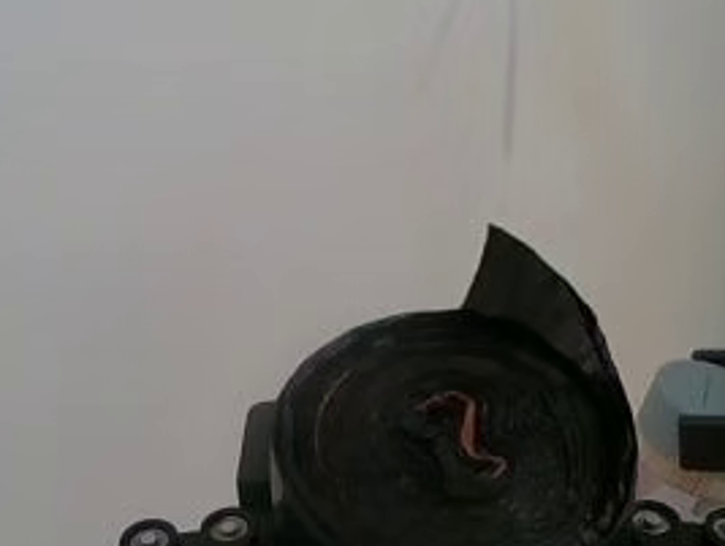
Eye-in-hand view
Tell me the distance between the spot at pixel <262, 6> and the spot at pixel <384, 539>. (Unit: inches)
10.1 inches
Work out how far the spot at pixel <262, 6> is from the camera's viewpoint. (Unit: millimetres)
348 millimetres
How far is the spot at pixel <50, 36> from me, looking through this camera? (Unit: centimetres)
28.6 centimetres
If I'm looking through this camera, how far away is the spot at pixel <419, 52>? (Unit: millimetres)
424 millimetres
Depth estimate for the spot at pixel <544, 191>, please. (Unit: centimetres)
52.9 centimetres
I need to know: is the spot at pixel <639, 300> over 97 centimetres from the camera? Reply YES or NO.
NO
